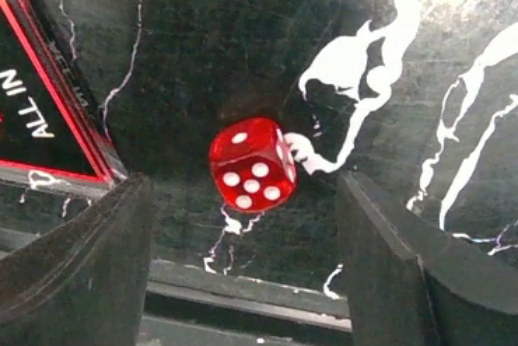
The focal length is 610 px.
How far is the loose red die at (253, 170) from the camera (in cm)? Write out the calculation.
True size ~ 2.4 cm
Opposite edges: (235, 122), (268, 209)
Apparent size = sqrt((268 - 235)**2 + (209 - 122)**2) = 93 px
Depth = focal length * true size / apparent size = 610 * 2.4 / 93 = 15.7 cm
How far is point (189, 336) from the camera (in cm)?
21.1
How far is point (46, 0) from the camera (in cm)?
14.6
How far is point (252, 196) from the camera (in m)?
0.152
